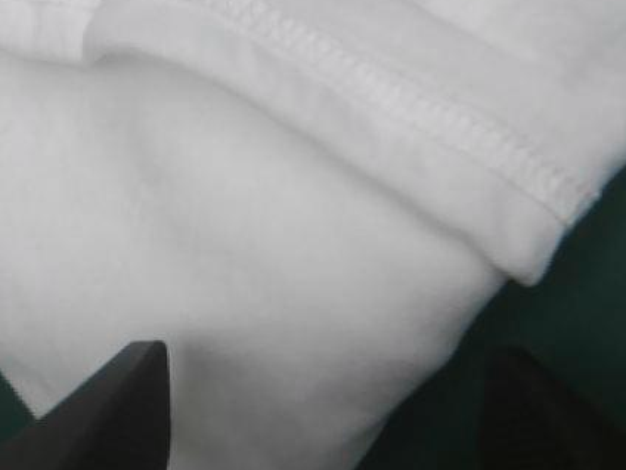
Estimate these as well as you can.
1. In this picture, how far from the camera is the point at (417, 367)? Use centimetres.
approx. 12.3 centimetres
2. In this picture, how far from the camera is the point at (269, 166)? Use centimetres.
approx. 13.0 centimetres
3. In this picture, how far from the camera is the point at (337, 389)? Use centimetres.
approx. 12.5 centimetres
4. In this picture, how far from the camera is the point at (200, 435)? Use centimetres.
approx. 13.7 centimetres
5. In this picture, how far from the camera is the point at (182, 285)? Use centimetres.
approx. 13.8 centimetres
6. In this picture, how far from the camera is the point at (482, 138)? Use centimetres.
approx. 11.2 centimetres
